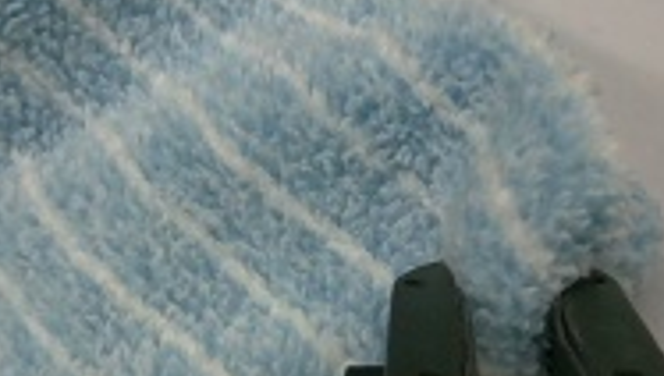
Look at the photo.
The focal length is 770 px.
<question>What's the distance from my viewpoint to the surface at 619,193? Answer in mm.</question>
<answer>Roughly 92 mm.</answer>
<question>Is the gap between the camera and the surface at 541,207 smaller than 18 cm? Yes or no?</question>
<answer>Yes.</answer>
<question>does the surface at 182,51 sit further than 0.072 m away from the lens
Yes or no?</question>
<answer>Yes.</answer>
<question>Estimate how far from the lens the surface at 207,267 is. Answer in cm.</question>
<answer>Roughly 12.4 cm.</answer>
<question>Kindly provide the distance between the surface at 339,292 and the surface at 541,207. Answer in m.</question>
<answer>Roughly 0.032 m.</answer>
